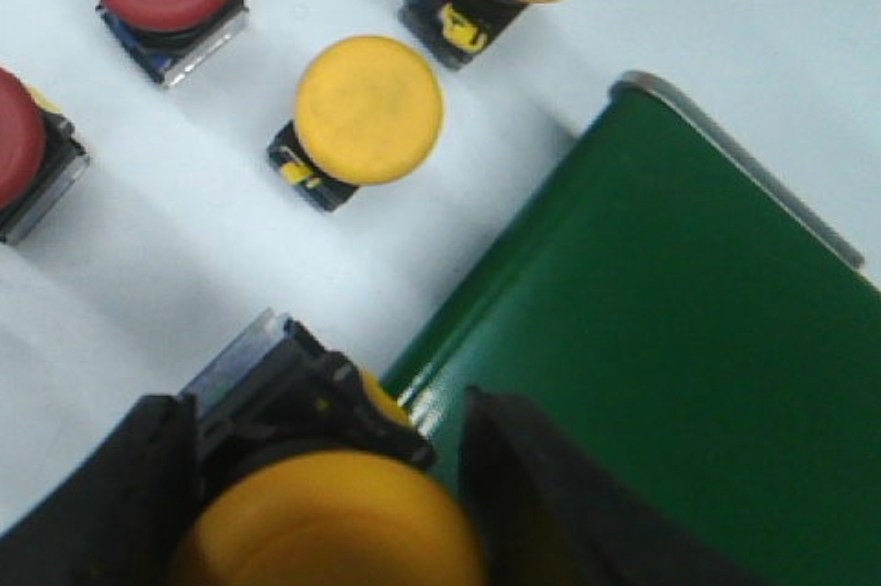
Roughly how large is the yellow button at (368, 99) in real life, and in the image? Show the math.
Real span ≈ 3.7 cm
Edges: (368, 37), (368, 184)
Apparent span = 184 - 37 = 147 px
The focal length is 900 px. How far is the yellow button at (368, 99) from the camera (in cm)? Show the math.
Distance = focal length · real span / apparent span = 900 · 3.7 / 147 = 22.7 cm
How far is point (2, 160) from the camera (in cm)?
21.1
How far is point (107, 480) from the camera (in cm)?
9.6
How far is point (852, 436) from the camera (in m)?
0.24
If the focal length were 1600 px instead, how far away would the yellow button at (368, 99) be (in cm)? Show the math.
Distance = focal length · real span / apparent span = 1600 · 3.7 / 147 = 40.3 cm
